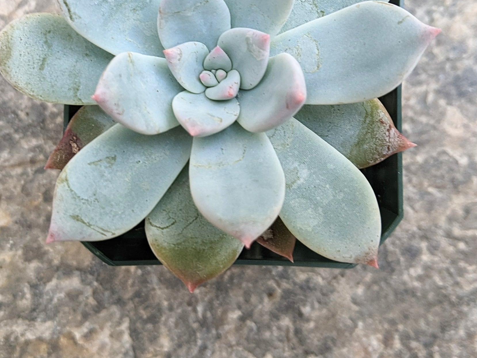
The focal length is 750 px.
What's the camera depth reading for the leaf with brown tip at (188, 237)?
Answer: About 13.7 cm
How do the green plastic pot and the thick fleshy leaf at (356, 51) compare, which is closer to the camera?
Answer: The thick fleshy leaf
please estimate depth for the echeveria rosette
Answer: About 13.4 cm
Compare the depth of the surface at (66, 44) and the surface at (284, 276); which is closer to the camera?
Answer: The surface at (66, 44)
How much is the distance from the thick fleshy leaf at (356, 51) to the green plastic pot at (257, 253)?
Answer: About 5.5 cm
